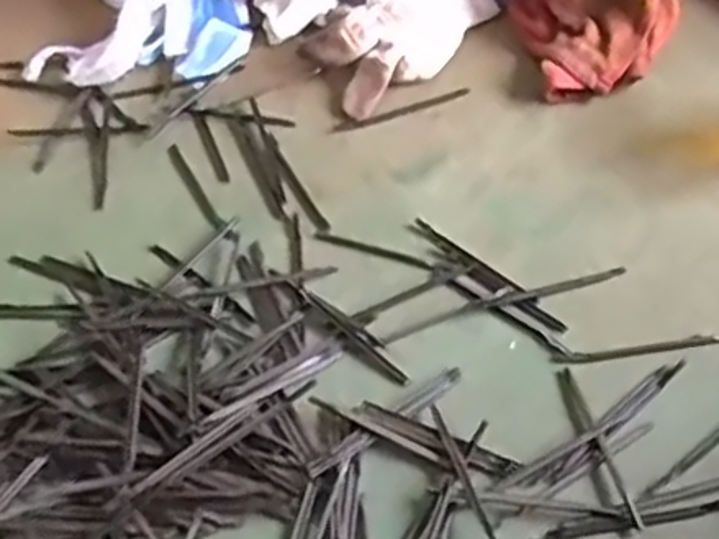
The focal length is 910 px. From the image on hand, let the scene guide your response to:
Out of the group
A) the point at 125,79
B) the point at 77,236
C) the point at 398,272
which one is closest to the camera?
the point at 398,272

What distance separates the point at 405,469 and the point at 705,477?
0.540 feet

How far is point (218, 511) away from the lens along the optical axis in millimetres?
529

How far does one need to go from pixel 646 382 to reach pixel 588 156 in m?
0.178

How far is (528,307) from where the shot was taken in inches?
22.01

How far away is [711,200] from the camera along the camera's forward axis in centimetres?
58.1

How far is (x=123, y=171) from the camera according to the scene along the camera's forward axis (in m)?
0.701

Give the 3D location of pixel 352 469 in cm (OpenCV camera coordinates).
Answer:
(-0.2, 11.3, 53.1)

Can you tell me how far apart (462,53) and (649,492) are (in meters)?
0.373

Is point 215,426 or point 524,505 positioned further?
point 215,426

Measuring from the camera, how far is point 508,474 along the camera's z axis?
50.6cm

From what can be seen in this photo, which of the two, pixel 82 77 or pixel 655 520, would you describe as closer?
pixel 655 520

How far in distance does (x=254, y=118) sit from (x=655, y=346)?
1.138ft

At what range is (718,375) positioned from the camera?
51.1cm

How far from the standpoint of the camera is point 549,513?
0.486 meters

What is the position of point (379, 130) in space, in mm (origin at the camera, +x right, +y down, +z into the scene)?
(15, -103, 677)

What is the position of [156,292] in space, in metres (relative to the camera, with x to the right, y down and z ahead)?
(-0.128, 0.014, 0.612)

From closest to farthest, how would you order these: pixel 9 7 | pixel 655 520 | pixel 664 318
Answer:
pixel 655 520 → pixel 664 318 → pixel 9 7

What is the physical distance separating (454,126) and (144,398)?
28.2cm

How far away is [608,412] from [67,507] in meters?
0.309

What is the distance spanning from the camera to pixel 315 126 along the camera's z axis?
68.6cm

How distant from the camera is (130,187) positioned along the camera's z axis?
0.691 metres

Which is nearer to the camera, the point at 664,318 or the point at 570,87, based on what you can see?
the point at 664,318
